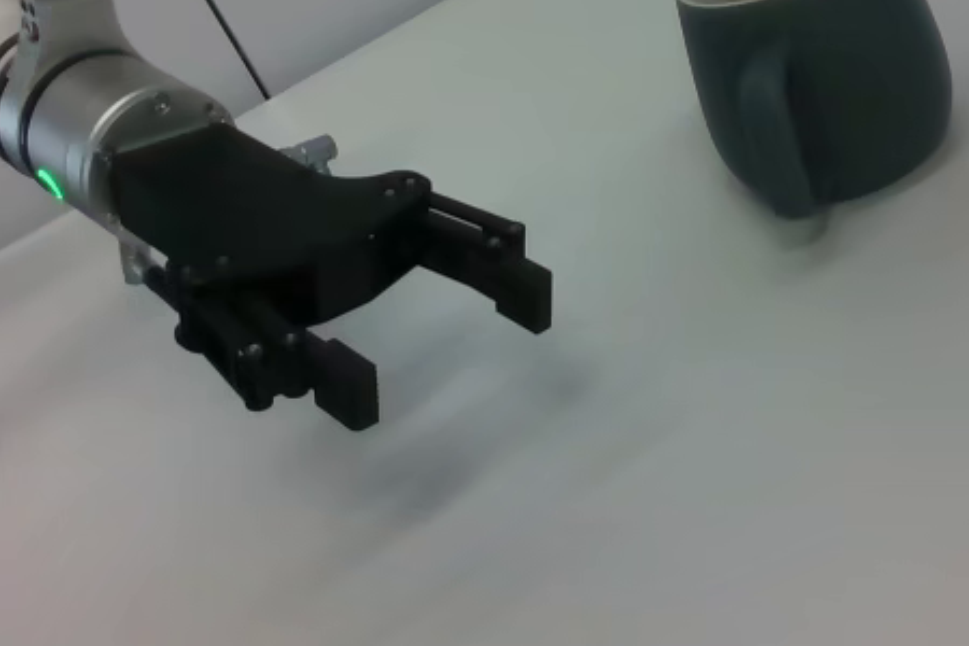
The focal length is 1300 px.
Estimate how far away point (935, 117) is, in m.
0.480
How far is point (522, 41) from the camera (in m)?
0.772
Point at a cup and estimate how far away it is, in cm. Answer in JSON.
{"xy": [810, 29], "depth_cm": 44.8}
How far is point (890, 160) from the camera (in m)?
0.477
